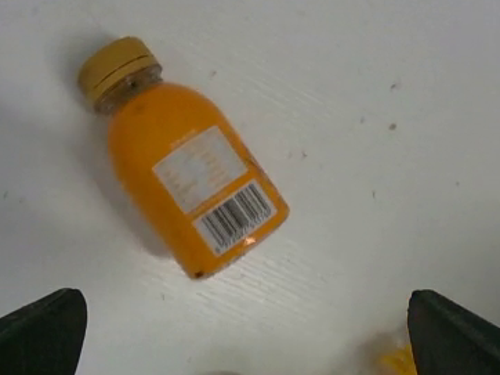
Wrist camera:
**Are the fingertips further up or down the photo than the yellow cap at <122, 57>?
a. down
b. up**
a

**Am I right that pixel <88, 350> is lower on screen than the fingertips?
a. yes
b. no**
a

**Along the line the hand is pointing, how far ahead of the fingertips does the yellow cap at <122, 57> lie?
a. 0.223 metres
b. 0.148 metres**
b

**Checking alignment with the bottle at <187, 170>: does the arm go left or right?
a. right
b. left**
b

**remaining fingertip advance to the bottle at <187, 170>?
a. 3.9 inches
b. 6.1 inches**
a

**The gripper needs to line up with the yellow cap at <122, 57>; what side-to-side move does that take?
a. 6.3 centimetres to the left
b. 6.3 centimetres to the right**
a

